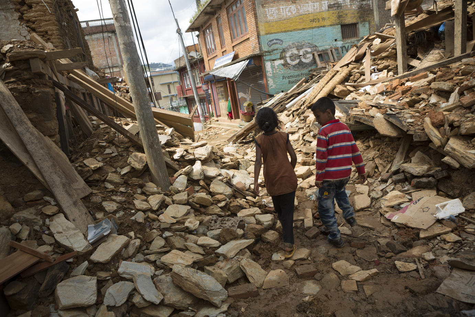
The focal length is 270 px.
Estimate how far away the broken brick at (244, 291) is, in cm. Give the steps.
Edge pixels: (228, 295), (257, 288)
Actual size ≈ 30.0 cm
Size in the image = √((257 - 228)² + (295 - 288)²) = 30 px
Distance from the camera = focal length × actual size / size in the image = 270 × 30.0 / 30 = 270.0 cm
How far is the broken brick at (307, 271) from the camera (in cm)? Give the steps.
Edge pixels: (296, 273), (316, 269)
Actual size ≈ 22.5 cm
Size in the image = √((316 - 296)² + (273 - 269)²) = 20 px
Distance from the camera = focal length × actual size / size in the image = 270 × 22.5 / 20 = 303.8 cm
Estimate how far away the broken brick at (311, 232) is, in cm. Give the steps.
Edge pixels: (307, 237), (317, 228)
Actual size ≈ 19.3 cm
Size in the image = √((317 - 307)² + (237 - 228)²) = 13 px
Distance from the camera = focal length × actual size / size in the image = 270 × 19.3 / 13 = 400.8 cm
